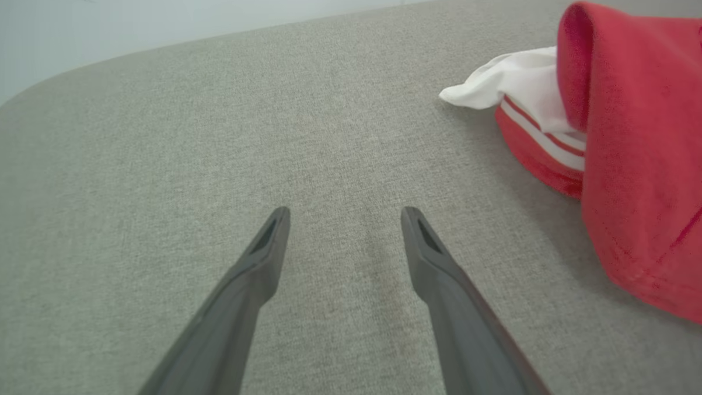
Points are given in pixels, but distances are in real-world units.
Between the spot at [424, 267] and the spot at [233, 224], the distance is 11 cm.
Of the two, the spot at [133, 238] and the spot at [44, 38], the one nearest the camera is the spot at [133, 238].
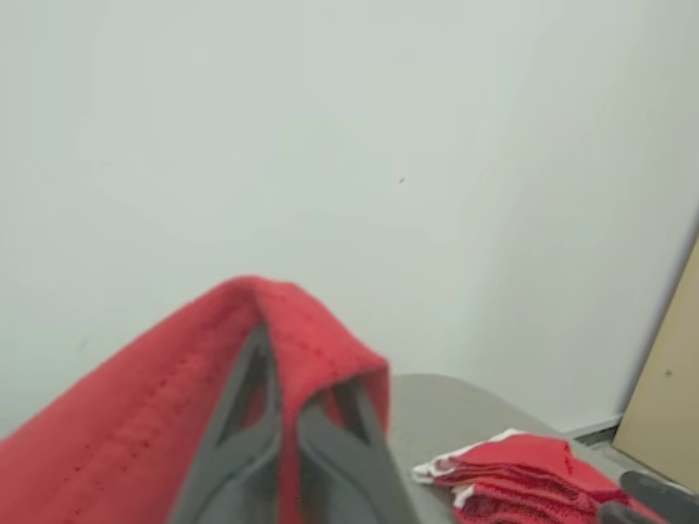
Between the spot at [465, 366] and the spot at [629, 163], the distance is 45 cm.
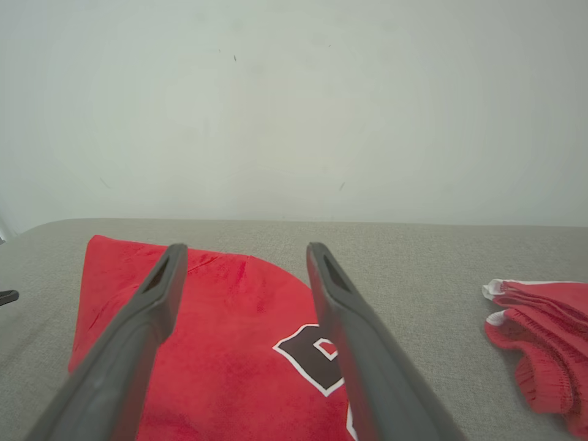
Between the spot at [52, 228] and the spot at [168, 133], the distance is 29 cm.
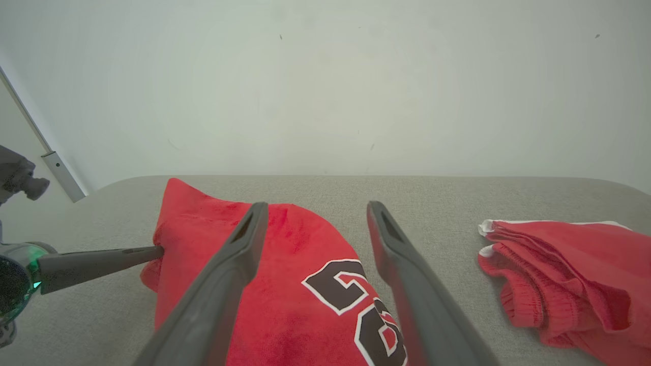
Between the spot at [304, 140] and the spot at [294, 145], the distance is 3 cm.
